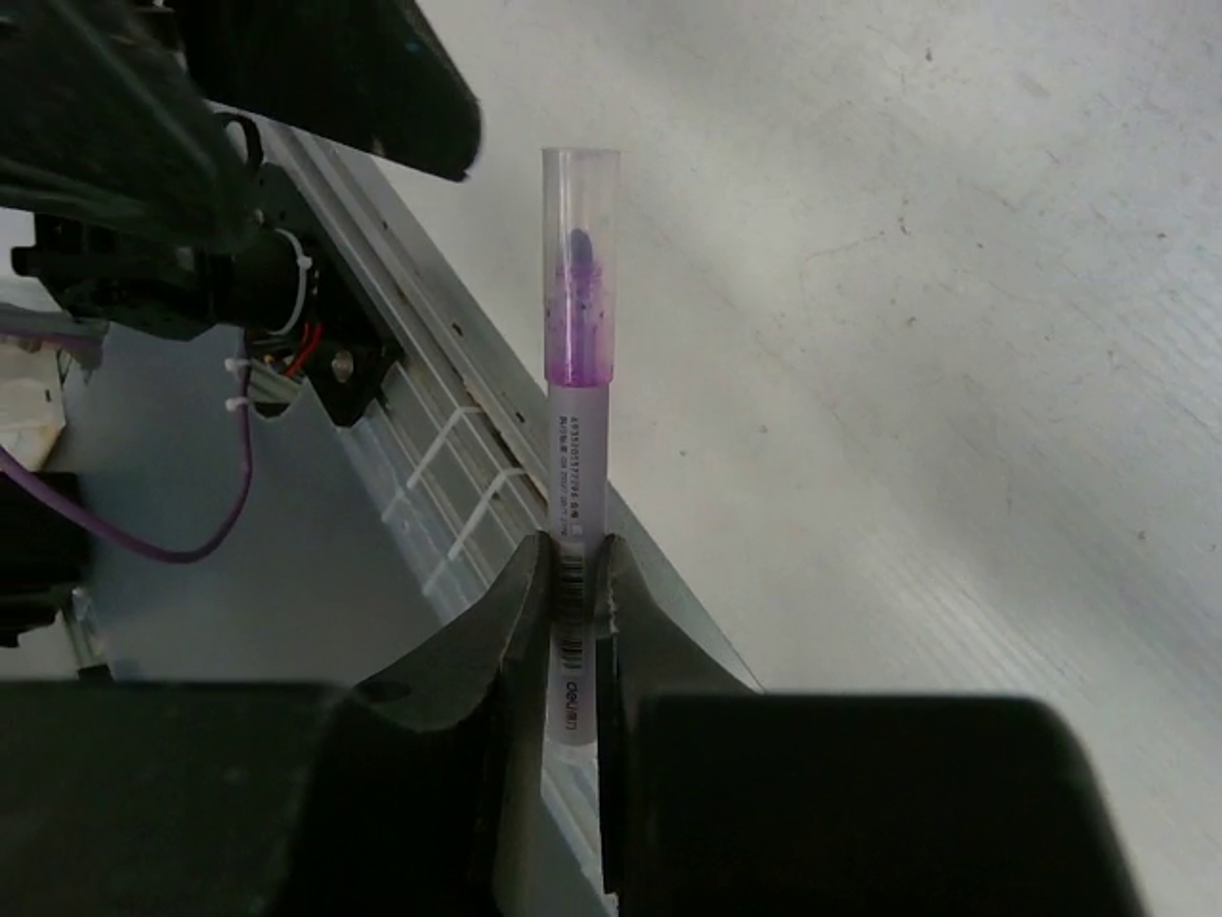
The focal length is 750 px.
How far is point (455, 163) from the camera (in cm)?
14.3
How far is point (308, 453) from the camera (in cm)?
49.0
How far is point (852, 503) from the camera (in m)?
0.269
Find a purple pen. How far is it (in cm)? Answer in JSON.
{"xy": [579, 176], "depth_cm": 12.5}
